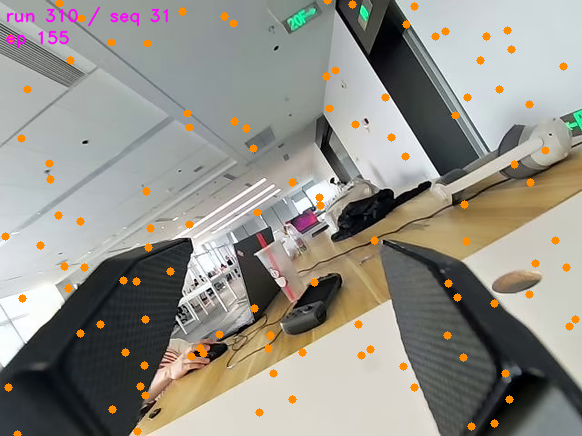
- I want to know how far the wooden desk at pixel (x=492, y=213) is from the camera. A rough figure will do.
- 53 centimeters
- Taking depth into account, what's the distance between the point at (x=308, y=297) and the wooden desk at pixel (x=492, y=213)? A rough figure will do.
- 41 centimeters
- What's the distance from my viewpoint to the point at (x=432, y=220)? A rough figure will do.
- 71 centimeters
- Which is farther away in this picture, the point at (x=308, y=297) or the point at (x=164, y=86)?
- the point at (x=164, y=86)
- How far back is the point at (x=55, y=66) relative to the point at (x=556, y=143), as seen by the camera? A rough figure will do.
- 103 centimeters
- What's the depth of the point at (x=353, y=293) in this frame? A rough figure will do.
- 58 centimeters
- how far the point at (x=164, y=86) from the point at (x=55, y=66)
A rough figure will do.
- 68 centimeters
